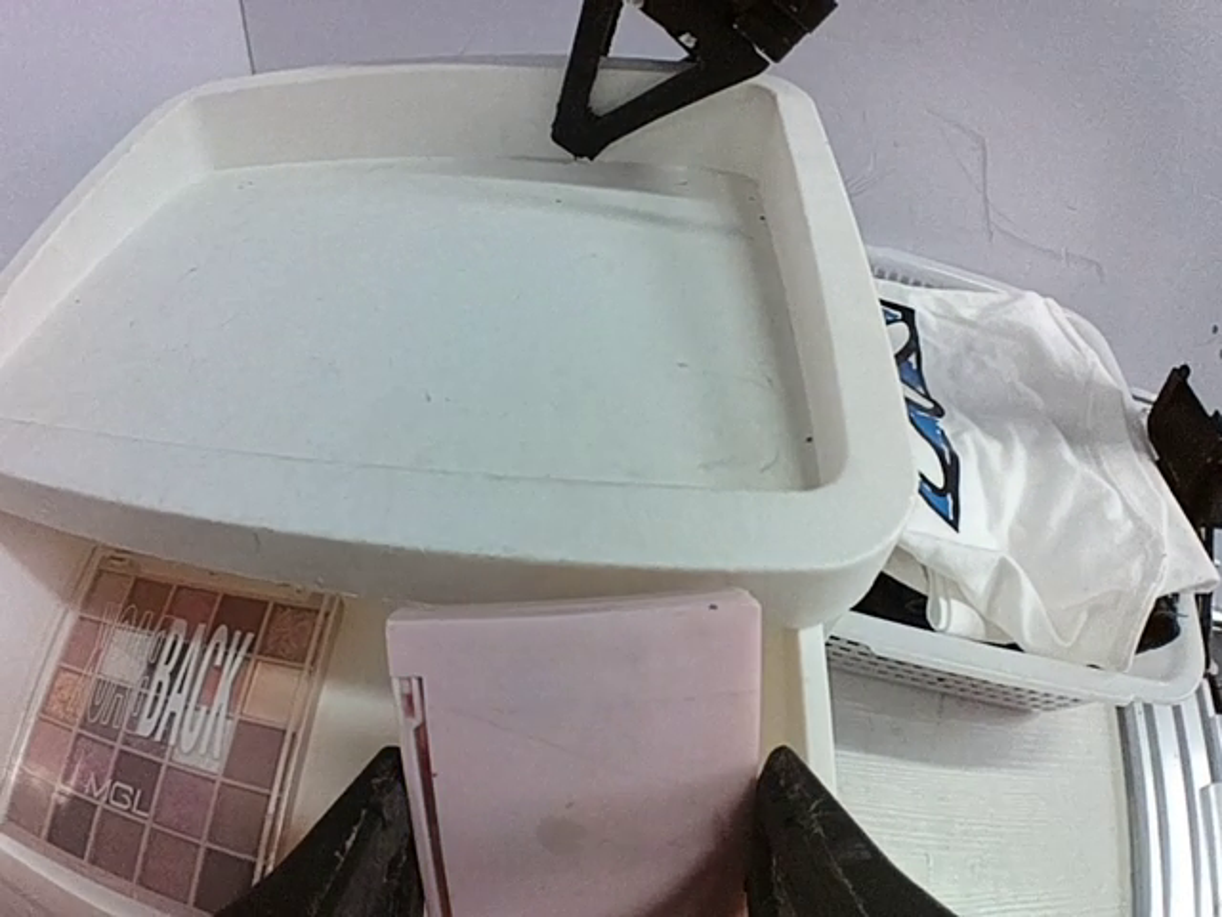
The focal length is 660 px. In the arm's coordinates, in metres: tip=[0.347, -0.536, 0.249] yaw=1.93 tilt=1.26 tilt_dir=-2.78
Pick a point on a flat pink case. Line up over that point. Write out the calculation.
Flat pink case: at (573, 717)
Spot straight below the gripper: (588, 785)
Gap right in the picture ≈ -0.002 m
Gap up in the picture ≈ 0.002 m
Picture right, in the arm's axes = (cos(yaw), sin(yaw)) = (cos(1.93), sin(1.93)) = (-0.352, 0.936)
Picture up, in the arm's axes = (-sin(yaw), cos(yaw)) = (-0.936, -0.352)
Move = gap right × picture right + gap up × picture up = -0.002 × (-0.352, 0.936) + 0.002 × (-0.936, -0.352) = (-0.001, -0.003) m
Goal = tip + move = (0.347, -0.536) + (-0.001, -0.003) = (0.346, -0.539) m
Distance to move = √((-0.001)² + (-0.003)²) = 0.003 m
Lined up to begin with (within 0.02 m)? 0.003 < 0.02, so yes
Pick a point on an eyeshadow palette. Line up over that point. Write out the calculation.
Eyeshadow palette: at (172, 736)
Spot straight below the gripper: (588, 785)
Gap right in the picture ≈ -0.117 m
Gap up in the picture ≈ 0.018 m
Picture right, in the arm's axes = (cos(yaw), sin(yaw)) = (cos(1.93), sin(1.93)) = (-0.352, 0.936)
Picture up, in the arm's axes = (-sin(yaw), cos(yaw)) = (-0.936, -0.352)
Move = gap right × picture right + gap up × picture up = -0.117 × (-0.352, 0.936) + 0.018 × (-0.936, -0.352) = (0.024, -0.116) m
Goal = tip + move = (0.347, -0.536) + (0.024, -0.116) = (0.371, -0.652) m
Distance to move = √(0.024² + (-0.116)²) = 0.118 m
Lined up to begin with (within 0.02 m)? 0.118 ≥ 0.02, so no
